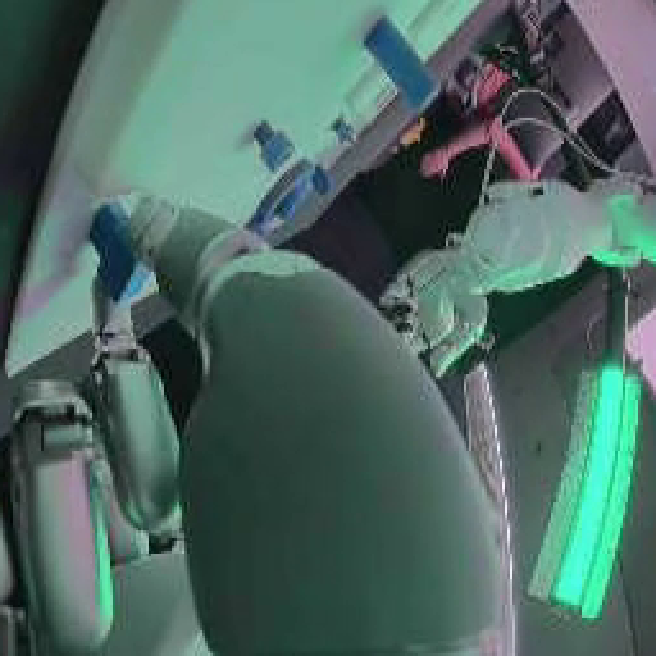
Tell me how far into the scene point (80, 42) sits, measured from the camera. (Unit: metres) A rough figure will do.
0.06 m
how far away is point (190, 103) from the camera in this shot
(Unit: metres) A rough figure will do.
0.08 m
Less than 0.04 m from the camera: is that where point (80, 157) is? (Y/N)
N
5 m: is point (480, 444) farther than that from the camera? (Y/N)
N
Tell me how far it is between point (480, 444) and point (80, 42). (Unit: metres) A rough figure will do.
2.51 m
